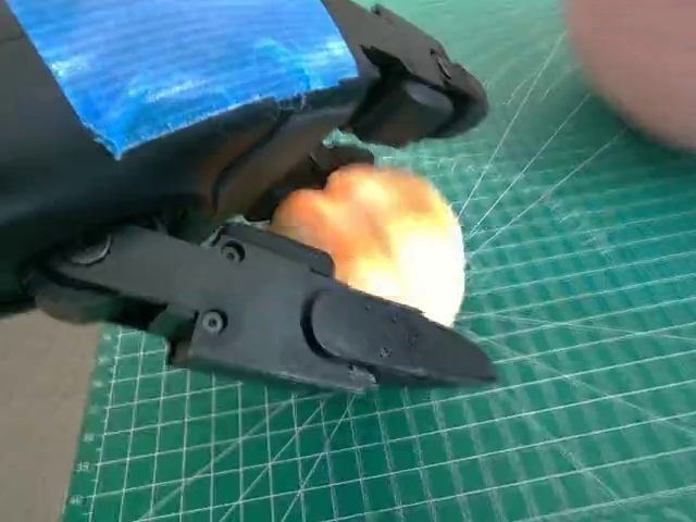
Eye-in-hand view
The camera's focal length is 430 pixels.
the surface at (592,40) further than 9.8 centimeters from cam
yes

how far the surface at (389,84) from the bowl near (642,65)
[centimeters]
13.0 centimeters

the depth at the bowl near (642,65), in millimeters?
171 millimeters

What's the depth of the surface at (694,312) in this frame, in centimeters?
15.0 centimeters

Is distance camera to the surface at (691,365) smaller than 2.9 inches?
no

